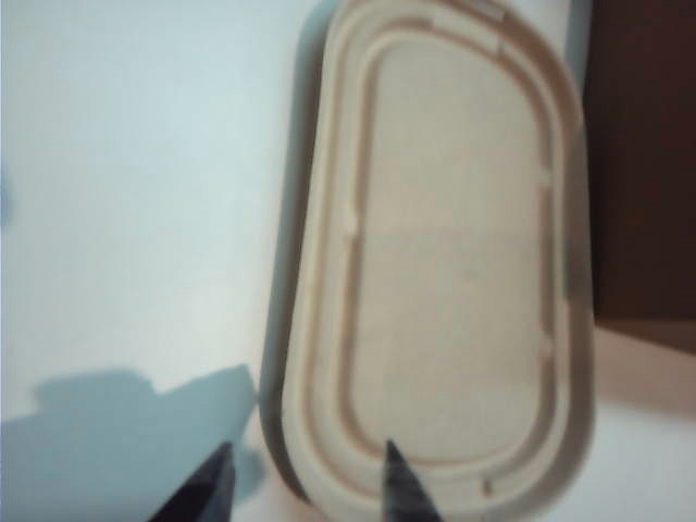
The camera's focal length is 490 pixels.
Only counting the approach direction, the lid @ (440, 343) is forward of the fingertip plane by 8 cm.
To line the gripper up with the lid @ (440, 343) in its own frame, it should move 4 cm to the right and 3 cm down.
